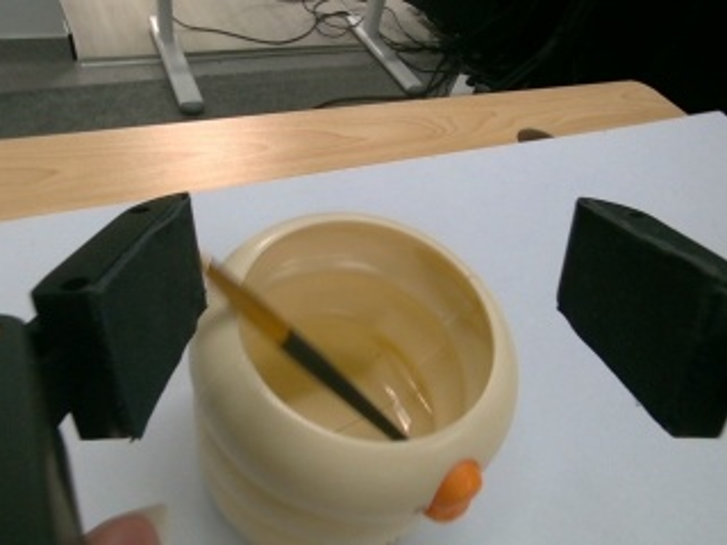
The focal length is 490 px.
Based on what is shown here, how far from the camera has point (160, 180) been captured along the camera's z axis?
329mm

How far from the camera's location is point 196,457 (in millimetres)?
203

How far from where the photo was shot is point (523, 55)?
1701mm

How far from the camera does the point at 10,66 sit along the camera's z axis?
1.376m

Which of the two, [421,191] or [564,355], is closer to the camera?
[564,355]

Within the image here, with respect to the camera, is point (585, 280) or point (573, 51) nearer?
point (585, 280)

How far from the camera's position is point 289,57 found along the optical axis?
176.9cm

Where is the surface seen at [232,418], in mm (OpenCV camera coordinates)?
(-34, 38, 127)

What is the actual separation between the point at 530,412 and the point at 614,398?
0.178ft

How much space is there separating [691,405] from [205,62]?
1.804m

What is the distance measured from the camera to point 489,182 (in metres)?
0.374

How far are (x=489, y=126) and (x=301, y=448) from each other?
0.419m

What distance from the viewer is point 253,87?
1.596m

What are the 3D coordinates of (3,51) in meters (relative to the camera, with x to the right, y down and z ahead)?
(-1.003, -0.617, 1.344)

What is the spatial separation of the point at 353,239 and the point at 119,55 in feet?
5.509

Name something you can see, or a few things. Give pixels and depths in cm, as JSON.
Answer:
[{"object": "cream ribbed pot", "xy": [248, 414], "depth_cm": 12.5}, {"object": "thin paintbrush", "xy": [305, 350], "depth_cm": 14.9}]

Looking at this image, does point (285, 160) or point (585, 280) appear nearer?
point (585, 280)

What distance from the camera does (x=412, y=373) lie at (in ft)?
0.717
